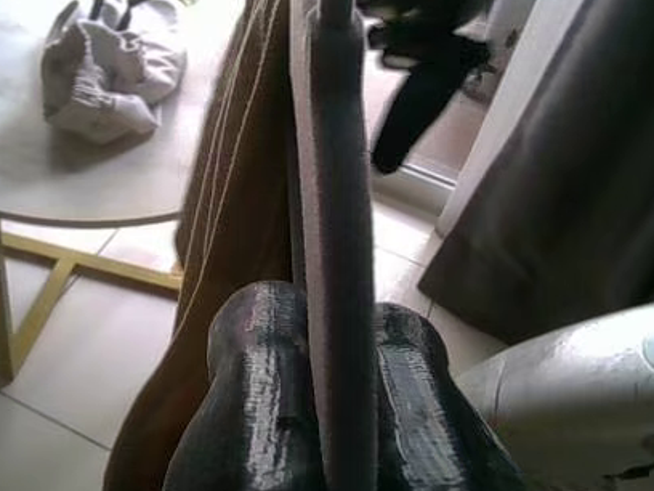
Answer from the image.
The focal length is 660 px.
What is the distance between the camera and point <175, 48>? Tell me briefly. 28.3 inches or so.
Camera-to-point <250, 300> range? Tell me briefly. Approximately 3.3 inches.
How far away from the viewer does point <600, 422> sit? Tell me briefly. Somewhere near 14.2 inches.
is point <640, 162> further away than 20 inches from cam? Yes.
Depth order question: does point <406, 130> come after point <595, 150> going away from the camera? No.
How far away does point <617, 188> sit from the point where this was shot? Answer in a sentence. It's 37.2 inches away.
